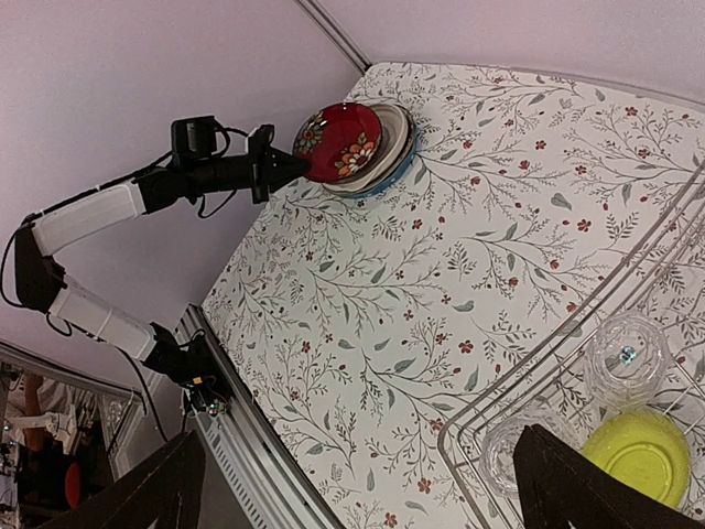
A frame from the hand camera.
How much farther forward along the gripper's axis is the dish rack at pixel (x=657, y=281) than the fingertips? 20.3 centimetres
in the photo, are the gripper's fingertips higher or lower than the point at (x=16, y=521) higher
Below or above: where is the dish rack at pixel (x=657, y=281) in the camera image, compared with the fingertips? above
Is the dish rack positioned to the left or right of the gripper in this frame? right
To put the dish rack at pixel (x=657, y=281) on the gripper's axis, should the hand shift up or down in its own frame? down
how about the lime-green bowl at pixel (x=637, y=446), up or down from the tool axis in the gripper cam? down
